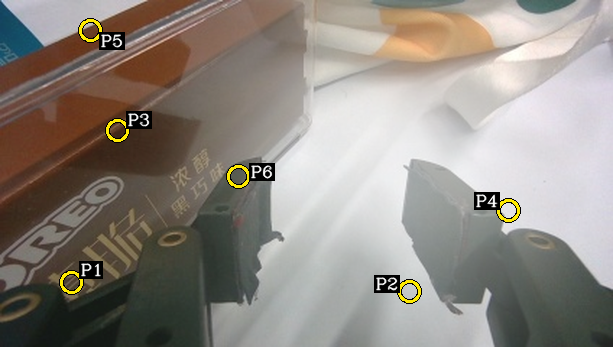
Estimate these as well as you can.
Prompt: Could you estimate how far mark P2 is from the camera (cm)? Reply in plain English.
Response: The depth is 11.3 centimetres.

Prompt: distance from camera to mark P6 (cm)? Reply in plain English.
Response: About 8.4 centimetres.

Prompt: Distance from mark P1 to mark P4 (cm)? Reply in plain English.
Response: 15.8 centimetres

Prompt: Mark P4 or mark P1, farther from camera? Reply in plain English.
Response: Mark P4 sits farther back.

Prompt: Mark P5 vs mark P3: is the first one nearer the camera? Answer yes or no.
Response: no

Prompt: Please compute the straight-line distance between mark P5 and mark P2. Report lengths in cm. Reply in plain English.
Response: 14.0 centimetres

